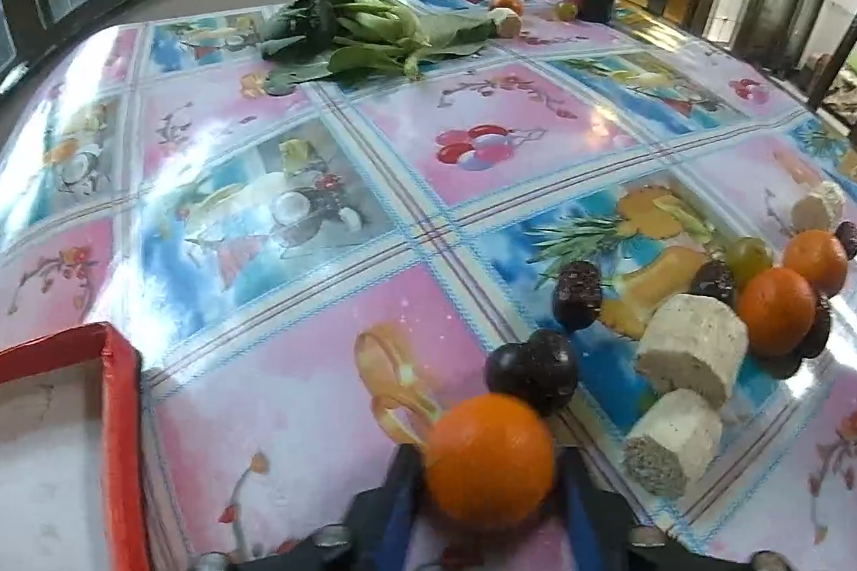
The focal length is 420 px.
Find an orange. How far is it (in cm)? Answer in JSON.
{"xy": [489, 457], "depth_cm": 9.5}
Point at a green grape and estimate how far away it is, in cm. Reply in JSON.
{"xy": [747, 256], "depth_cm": 15.2}
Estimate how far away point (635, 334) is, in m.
0.155
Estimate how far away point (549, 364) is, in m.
0.122
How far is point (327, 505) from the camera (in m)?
0.119
